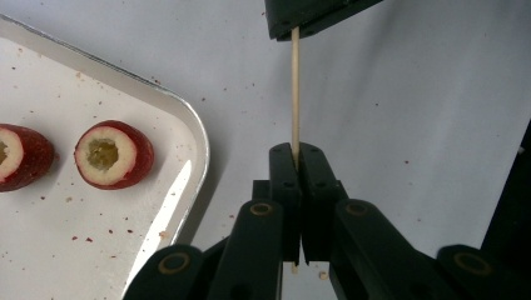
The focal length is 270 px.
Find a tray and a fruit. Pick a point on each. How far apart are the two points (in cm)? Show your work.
Tray: at (82, 233), depth: about 13.1 cm
Fruit: at (113, 154), depth: about 11.9 cm
Offset in the image plane: about 4.4 cm
Depth offset = 13.1 - 11.9 = 1.2 cm
Straight-line distance = sqrt(offset in the image plane^2 + depth offset^2) = sqrt(4.4^2 + 1.2^2) = 4.6 cm
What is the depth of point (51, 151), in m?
0.129
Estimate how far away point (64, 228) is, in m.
0.131
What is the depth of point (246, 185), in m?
0.136
